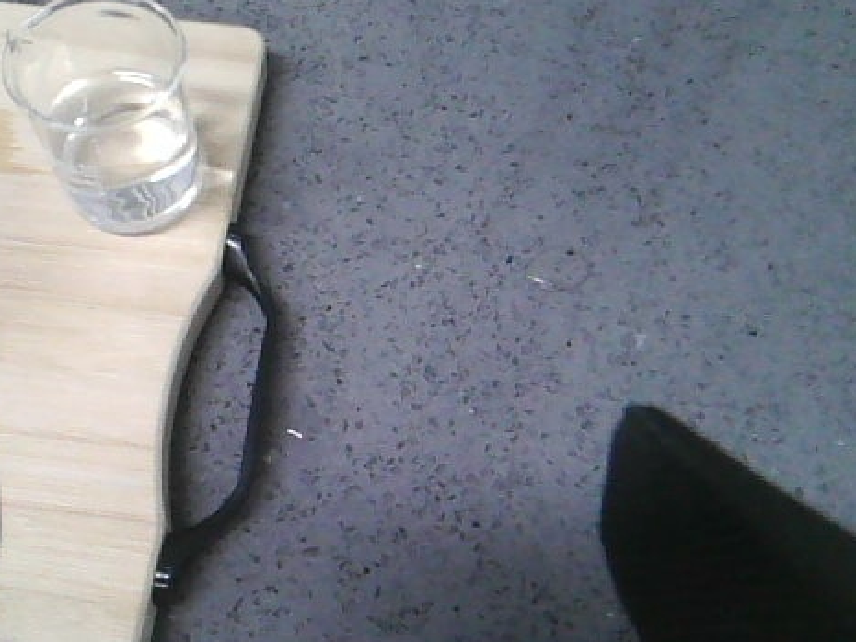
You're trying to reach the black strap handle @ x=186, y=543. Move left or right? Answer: Left
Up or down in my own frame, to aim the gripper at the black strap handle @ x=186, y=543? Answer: Down
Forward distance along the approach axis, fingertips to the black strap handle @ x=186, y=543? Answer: 9.7 centimetres
